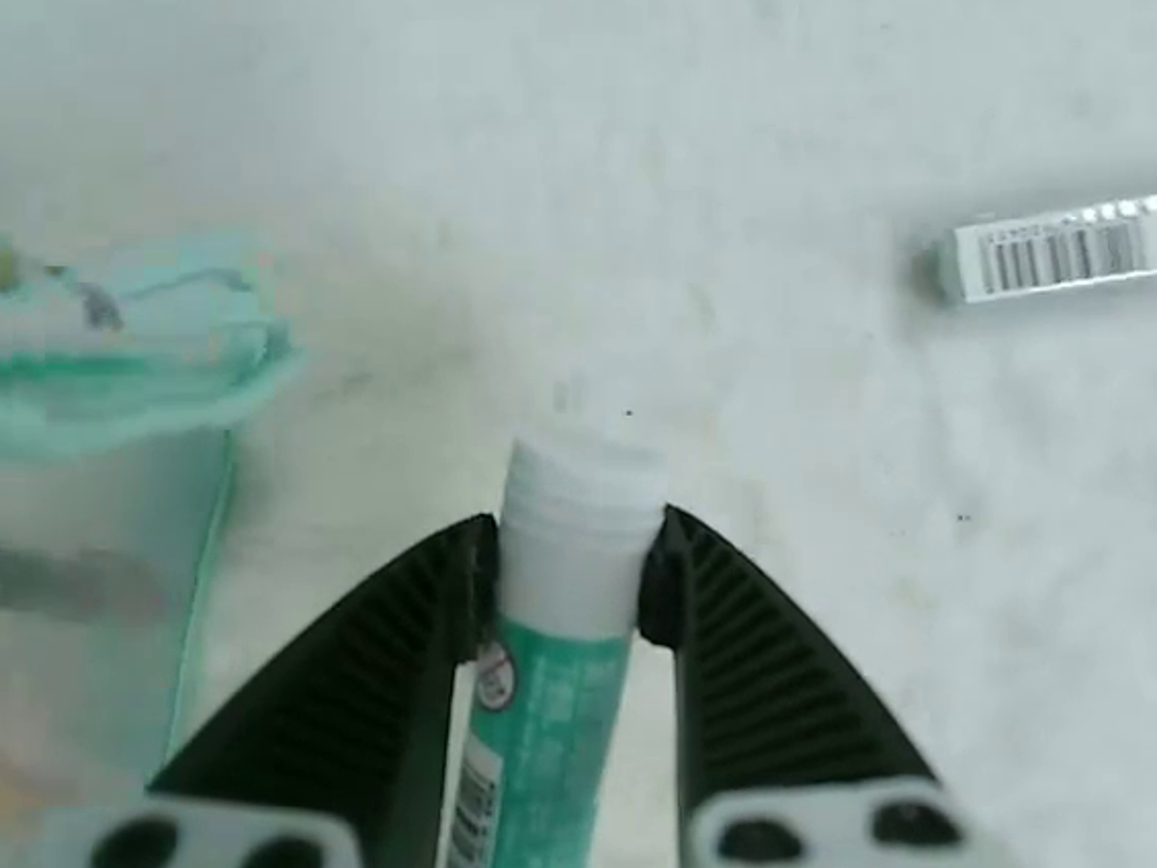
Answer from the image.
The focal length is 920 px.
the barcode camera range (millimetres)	193
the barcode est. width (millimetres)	11
